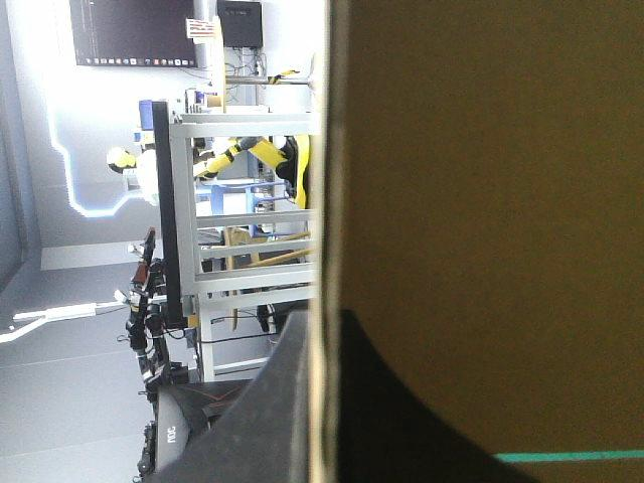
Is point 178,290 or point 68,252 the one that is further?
point 68,252

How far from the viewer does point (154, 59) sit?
4945 mm

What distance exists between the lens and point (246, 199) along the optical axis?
146.25 inches

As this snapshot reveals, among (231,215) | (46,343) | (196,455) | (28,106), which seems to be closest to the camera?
(196,455)

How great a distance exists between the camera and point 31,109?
467.7cm

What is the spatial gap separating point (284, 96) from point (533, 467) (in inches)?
161.39

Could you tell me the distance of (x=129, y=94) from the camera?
4.92 metres

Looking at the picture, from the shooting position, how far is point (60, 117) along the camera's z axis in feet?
15.66

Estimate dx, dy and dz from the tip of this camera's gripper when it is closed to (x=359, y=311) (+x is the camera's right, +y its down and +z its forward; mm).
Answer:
(11, -2, 34)

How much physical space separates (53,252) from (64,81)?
1.65m

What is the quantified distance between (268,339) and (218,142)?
4.303 feet

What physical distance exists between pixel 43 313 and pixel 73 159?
336.6 cm

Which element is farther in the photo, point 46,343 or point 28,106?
point 28,106

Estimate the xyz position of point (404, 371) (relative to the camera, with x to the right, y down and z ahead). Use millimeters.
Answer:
(27, 49, 158)

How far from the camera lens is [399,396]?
0.259 feet

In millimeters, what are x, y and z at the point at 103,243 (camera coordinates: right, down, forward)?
(-2219, 273, 5173)

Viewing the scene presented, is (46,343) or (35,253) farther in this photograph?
(35,253)

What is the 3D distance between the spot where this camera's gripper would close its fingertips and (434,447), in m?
0.06

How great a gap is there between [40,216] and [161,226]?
158.48 inches

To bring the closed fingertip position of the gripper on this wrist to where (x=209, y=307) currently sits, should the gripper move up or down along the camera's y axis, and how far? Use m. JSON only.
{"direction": "down", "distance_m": 0.301}

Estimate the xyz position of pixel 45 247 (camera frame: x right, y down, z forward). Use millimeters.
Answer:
(-2717, 304, 5017)

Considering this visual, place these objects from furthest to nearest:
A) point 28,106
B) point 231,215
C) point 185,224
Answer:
point 28,106
point 231,215
point 185,224

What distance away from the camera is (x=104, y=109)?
16.019ft

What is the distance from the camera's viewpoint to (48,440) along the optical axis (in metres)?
2.50

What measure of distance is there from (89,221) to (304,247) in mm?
3493

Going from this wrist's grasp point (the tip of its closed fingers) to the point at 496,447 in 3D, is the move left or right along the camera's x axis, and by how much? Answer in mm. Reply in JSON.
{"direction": "right", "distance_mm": 56}

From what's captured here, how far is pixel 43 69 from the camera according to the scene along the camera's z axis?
462.5 cm
